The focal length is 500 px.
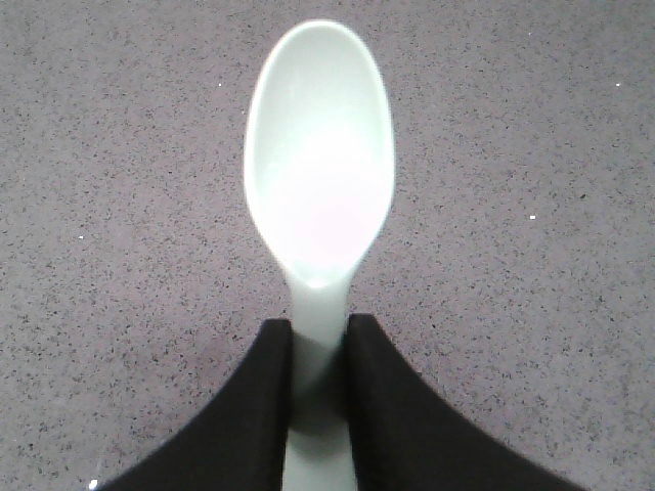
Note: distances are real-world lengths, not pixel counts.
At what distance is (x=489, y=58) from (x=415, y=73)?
8.0 centimetres

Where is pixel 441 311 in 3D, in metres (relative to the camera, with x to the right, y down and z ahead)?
(0.096, 0.068, 0.389)

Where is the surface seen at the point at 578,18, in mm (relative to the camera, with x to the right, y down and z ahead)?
(278, -217, 541)

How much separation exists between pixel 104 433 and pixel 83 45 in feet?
1.137

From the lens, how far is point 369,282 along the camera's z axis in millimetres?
394

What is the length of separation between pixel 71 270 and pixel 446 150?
32.6 cm

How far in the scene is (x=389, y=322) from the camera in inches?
15.03

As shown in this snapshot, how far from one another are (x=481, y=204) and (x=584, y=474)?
0.691 feet

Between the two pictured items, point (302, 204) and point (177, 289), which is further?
point (177, 289)

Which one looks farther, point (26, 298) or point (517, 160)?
point (517, 160)

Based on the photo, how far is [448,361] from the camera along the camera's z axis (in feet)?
1.221

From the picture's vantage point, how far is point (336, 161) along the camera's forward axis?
0.111 metres

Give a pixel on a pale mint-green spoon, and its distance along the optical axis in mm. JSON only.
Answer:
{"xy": [318, 175], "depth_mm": 111}

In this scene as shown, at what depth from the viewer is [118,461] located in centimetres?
32.8

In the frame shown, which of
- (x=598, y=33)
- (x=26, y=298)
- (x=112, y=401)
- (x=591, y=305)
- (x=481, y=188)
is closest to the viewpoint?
(x=112, y=401)

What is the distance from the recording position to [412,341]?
0.377 metres

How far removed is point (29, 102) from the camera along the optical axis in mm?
446

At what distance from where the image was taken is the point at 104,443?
33.2 cm
